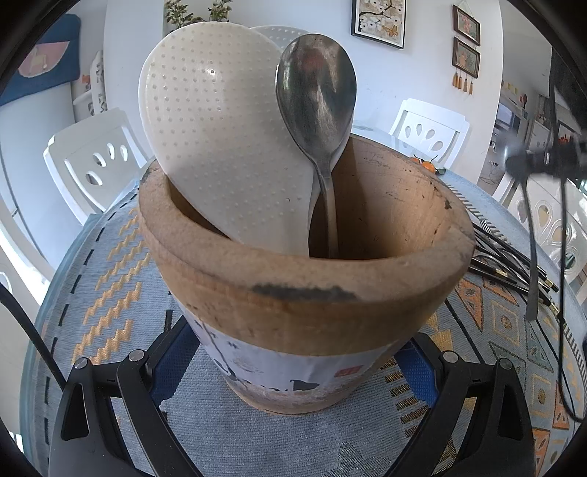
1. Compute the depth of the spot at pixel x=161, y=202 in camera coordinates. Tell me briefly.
About 40 millimetres from the camera.
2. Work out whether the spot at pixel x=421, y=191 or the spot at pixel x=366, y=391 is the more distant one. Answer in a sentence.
I'd go with the spot at pixel x=366, y=391.
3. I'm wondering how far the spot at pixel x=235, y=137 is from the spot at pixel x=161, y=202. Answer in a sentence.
I'd say 33 millimetres.
